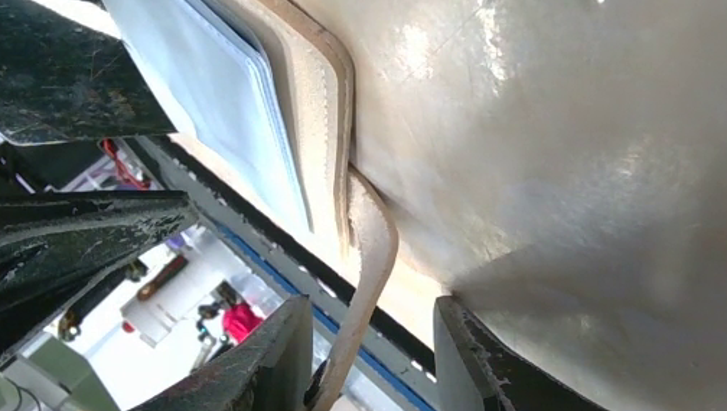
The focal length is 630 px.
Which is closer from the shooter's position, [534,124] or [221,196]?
[534,124]

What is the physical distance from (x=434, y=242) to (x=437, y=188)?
2.3 centimetres

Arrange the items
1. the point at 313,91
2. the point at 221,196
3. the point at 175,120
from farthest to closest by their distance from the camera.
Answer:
the point at 221,196 > the point at 175,120 > the point at 313,91

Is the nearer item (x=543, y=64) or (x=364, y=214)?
(x=543, y=64)

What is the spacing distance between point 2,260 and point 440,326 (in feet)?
0.319

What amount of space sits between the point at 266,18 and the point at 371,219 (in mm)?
52

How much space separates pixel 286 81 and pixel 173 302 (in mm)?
989

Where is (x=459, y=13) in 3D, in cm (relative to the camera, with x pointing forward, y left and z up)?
(6.6, -1.0, 2.0)

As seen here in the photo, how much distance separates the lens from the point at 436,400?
27.6 cm

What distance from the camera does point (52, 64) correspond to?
0.550ft

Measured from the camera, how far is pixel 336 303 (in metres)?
0.293

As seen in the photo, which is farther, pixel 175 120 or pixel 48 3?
pixel 175 120

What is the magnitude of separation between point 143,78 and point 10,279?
0.067 metres

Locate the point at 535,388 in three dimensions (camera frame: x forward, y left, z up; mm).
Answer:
(88, -25, -26)

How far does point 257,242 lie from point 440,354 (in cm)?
23.3

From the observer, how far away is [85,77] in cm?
17.5

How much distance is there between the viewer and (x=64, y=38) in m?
0.161

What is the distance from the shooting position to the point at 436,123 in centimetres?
8.8

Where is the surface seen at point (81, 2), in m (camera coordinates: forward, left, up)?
(0.153, 0.067, 0.049)

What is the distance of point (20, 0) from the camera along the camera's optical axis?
0.148 m

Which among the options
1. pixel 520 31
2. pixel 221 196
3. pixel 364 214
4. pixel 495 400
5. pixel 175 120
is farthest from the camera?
pixel 221 196

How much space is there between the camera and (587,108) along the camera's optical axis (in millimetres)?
61

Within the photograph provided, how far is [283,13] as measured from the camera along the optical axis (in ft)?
0.311
